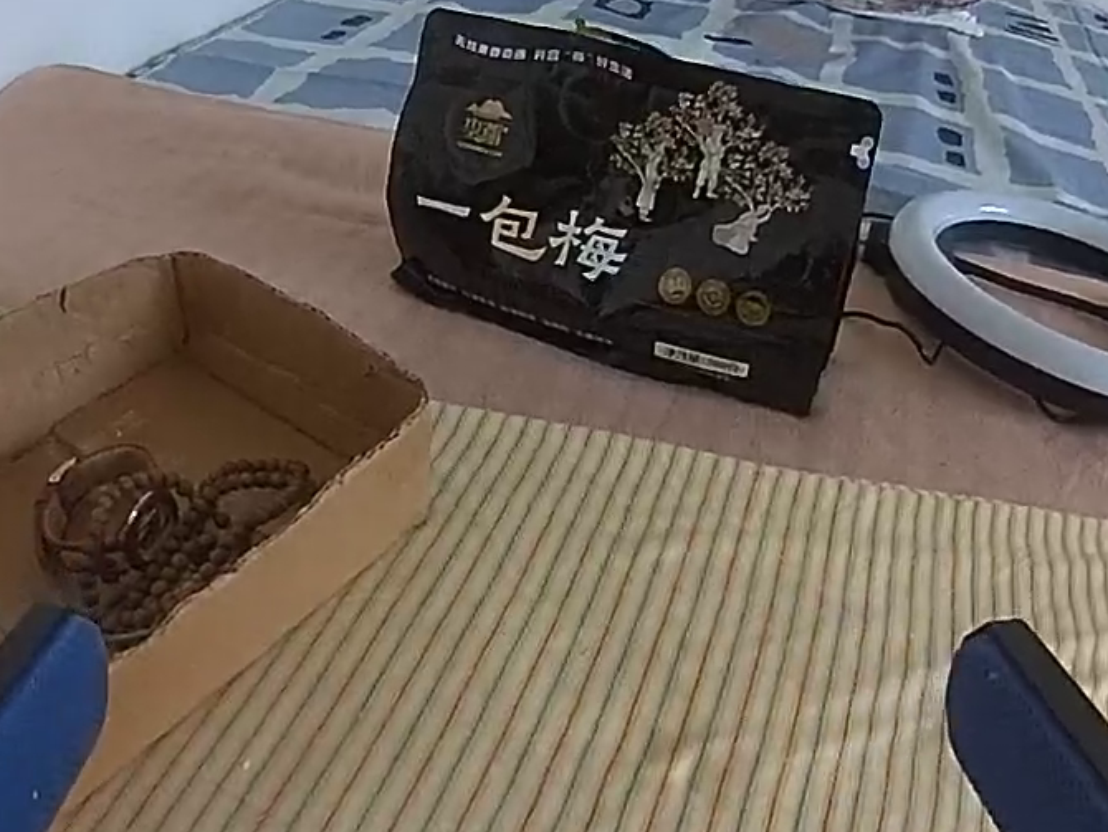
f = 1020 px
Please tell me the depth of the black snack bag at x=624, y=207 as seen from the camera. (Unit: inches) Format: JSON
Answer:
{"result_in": 19.2}
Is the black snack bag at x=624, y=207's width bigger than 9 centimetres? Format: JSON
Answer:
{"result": true}
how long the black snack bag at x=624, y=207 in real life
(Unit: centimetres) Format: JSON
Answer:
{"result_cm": 23.7}
